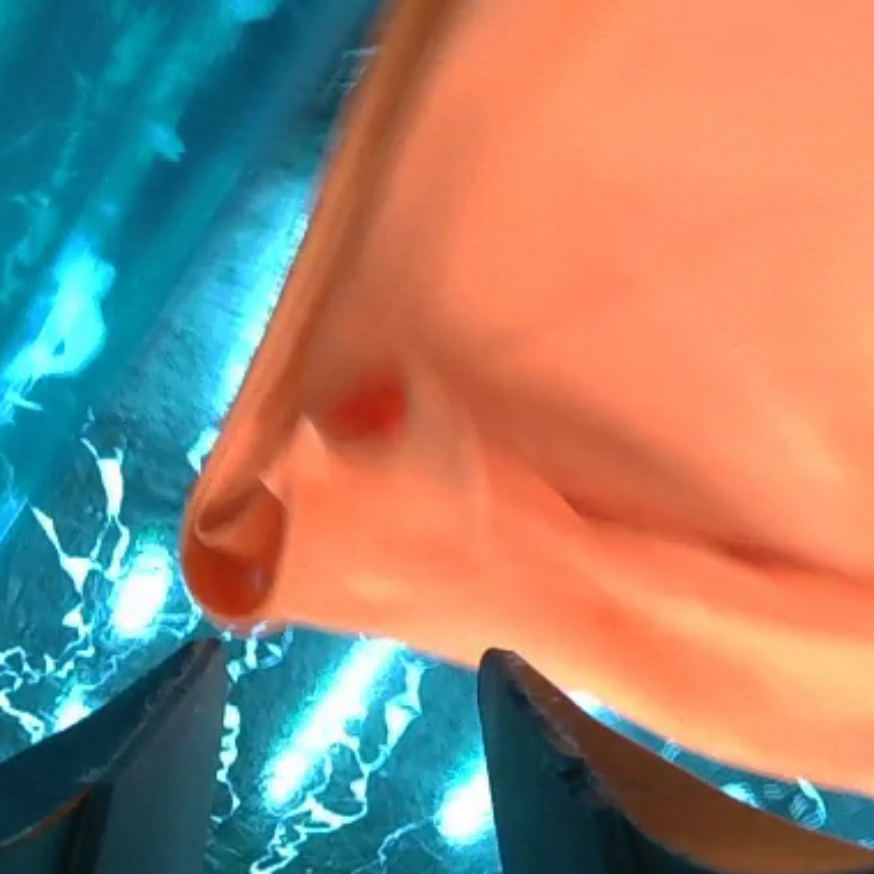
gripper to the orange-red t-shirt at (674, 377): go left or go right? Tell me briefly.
Should be right.
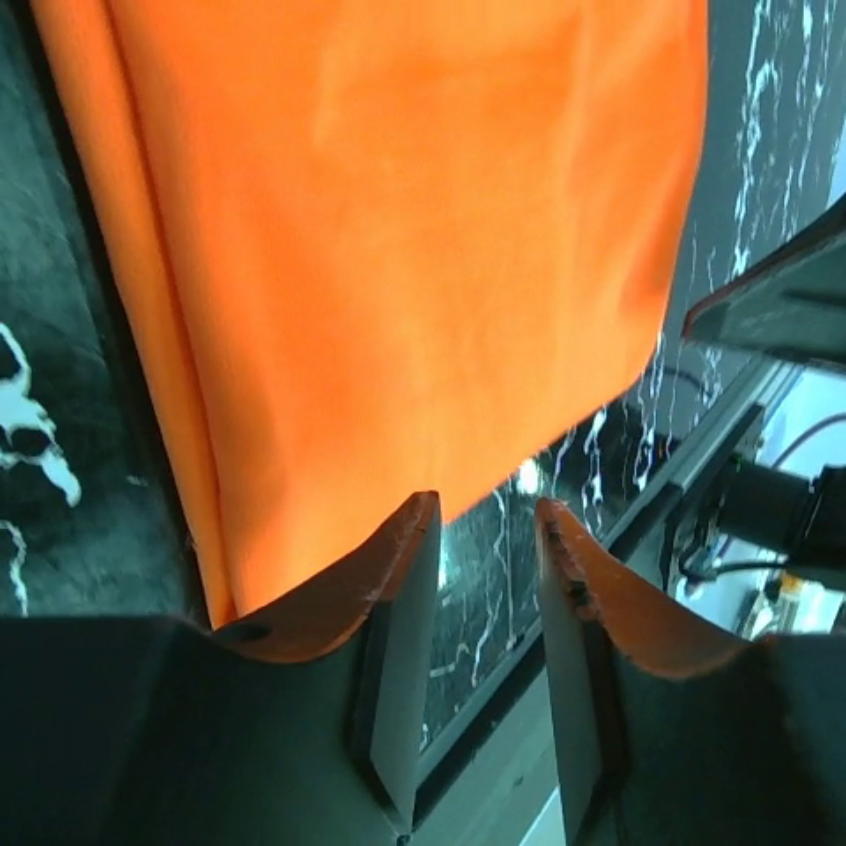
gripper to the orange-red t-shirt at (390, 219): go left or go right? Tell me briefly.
Should be left.
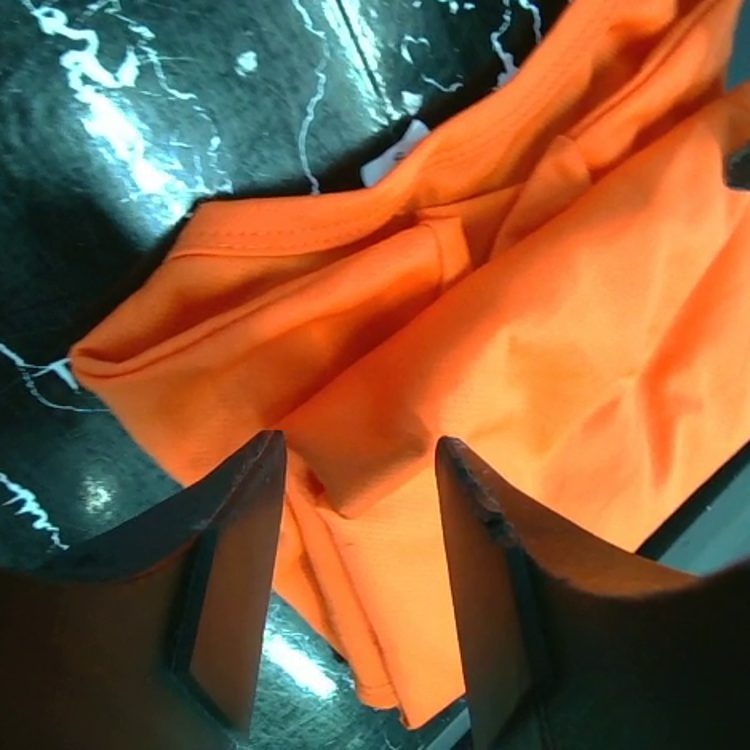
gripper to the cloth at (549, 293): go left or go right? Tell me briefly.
Should be right.
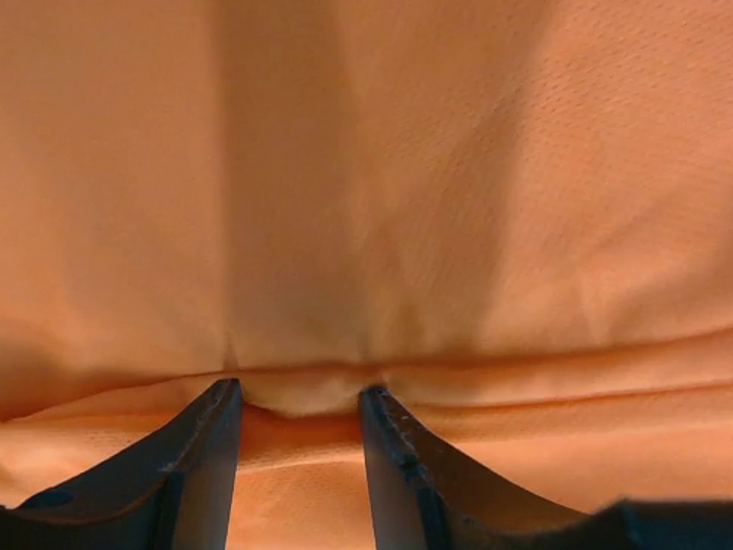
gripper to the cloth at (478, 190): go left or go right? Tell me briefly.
Should be right.
